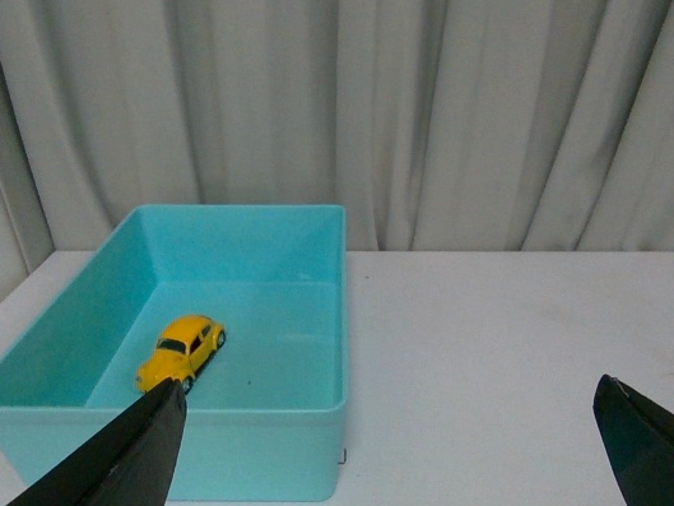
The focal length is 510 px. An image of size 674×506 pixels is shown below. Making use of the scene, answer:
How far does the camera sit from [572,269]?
2.234 feet

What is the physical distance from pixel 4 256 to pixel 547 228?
667 mm

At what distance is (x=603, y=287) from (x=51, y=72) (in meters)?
0.693

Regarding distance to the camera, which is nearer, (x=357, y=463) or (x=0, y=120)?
(x=357, y=463)

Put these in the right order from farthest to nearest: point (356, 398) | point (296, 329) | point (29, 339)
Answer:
point (296, 329), point (356, 398), point (29, 339)

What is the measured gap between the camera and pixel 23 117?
0.569 metres

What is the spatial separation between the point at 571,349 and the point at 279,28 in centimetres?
45.2

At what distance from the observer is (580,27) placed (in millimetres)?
548

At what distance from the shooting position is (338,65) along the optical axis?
552 millimetres

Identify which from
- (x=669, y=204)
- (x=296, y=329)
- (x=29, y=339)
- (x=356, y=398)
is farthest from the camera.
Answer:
(x=669, y=204)

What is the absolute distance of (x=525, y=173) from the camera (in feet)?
2.072

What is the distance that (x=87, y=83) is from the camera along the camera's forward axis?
1.874ft

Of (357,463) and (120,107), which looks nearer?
(357,463)

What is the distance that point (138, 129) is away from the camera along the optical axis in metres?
0.582

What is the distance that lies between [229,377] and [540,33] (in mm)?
470

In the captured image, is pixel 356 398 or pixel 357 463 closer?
pixel 357 463

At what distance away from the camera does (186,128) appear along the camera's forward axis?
58.5 centimetres

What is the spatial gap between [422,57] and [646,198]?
334mm

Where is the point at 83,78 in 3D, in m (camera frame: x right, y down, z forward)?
(-0.282, -0.194, 0.570)

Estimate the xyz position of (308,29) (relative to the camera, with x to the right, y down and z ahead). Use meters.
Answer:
(-0.030, -0.235, 0.545)

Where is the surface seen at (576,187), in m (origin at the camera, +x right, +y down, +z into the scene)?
(0.296, -0.080, 0.630)

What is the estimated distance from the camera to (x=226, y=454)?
0.324m

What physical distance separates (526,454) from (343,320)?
0.603ft
